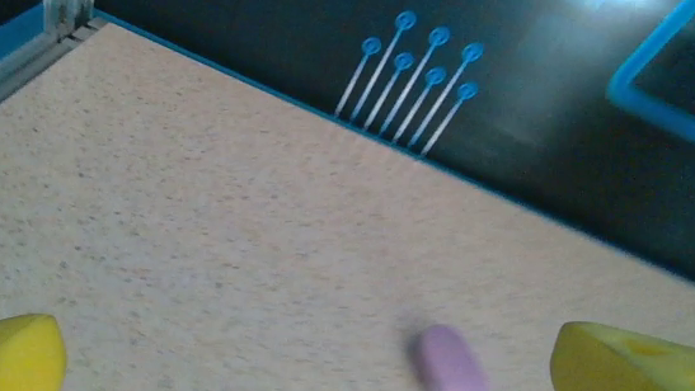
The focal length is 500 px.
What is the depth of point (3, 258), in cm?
31.5
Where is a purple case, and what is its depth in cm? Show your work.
Location: (451, 368)
Opposite edges: (419, 384), (475, 356)
Span in pixels = sqrt((475 - 419)^2 + (384 - 356)^2) = 63 px
Actual span ≈ 4.5 cm
Depth = focal length * actual span / span in pixels = 500 * 4.5 / 63 = 35.7 cm
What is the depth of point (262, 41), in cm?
54.7
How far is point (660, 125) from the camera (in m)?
0.492
